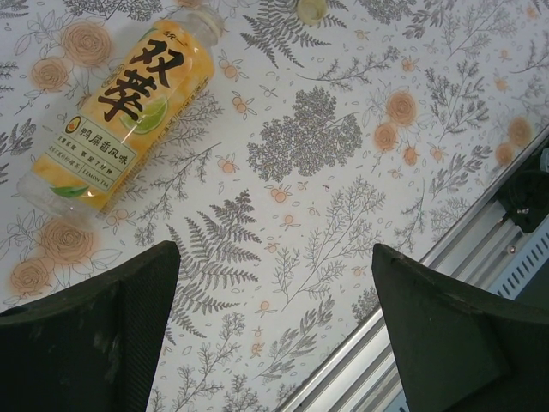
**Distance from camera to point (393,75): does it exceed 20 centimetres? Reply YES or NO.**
YES

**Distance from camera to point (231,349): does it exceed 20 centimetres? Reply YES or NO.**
YES

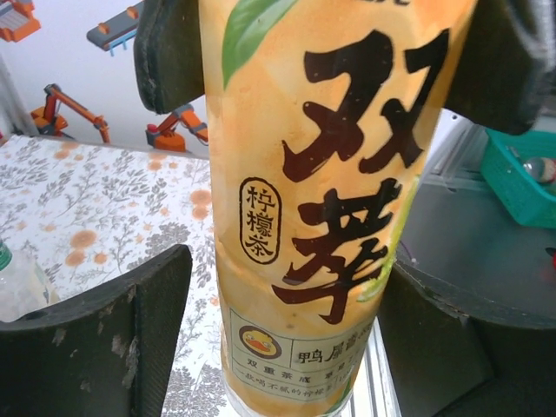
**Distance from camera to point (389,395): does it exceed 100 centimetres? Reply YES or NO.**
NO

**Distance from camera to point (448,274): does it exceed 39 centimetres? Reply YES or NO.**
YES

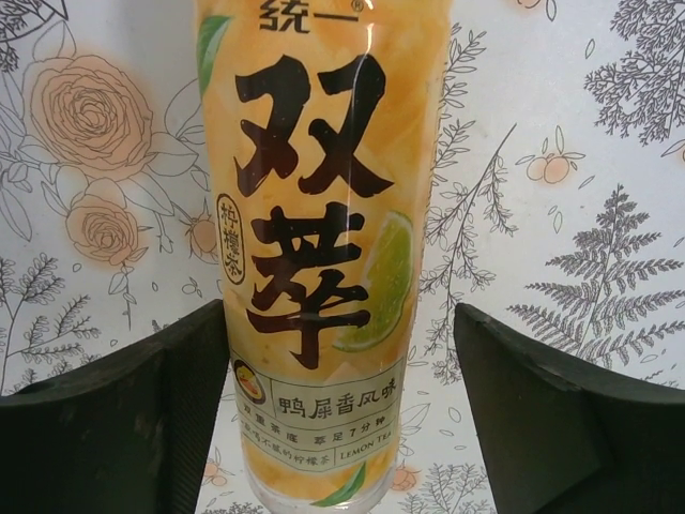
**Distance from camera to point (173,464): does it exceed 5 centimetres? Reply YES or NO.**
YES

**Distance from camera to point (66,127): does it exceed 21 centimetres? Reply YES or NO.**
NO

